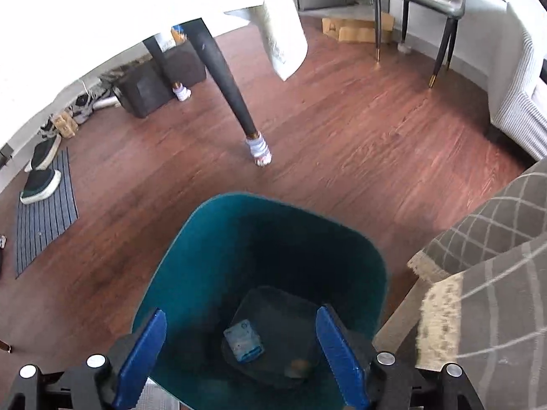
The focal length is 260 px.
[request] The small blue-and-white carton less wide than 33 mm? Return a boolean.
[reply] False
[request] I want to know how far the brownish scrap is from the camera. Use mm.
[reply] 424 mm
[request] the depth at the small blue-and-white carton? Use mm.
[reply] 457 mm
